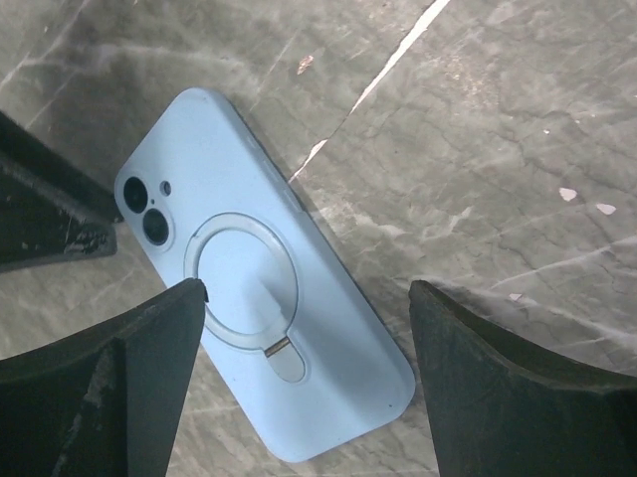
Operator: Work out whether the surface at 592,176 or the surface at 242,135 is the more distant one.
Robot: surface at 242,135
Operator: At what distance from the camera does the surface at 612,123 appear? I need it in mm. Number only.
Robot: 119
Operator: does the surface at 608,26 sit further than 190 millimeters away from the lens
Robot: No
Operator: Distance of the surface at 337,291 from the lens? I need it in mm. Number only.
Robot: 156
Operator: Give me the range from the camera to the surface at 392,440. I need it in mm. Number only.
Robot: 168
